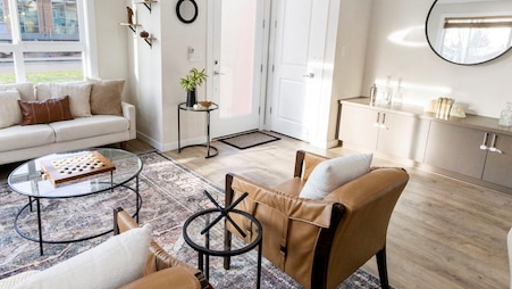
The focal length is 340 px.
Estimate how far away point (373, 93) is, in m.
4.078
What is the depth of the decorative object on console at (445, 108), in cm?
360.4
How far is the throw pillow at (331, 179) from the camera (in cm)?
159.5
